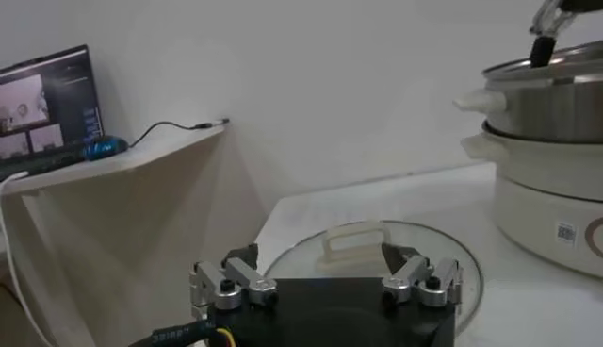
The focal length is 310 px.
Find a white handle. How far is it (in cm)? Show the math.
Pixel: (484, 101)
Edges: (453, 101), (506, 101)
Size in pixels = 506 - 453 = 53 px
True size: about 5.8 cm
Distance = focal length * true size / size in pixels = 310 * 5.8 / 53 = 33.9 cm
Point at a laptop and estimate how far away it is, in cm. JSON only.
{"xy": [51, 122], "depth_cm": 78.2}
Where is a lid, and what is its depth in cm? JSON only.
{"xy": [340, 253], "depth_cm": 41.7}
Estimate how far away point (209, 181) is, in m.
0.823
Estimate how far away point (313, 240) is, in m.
0.521
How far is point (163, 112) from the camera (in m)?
0.791
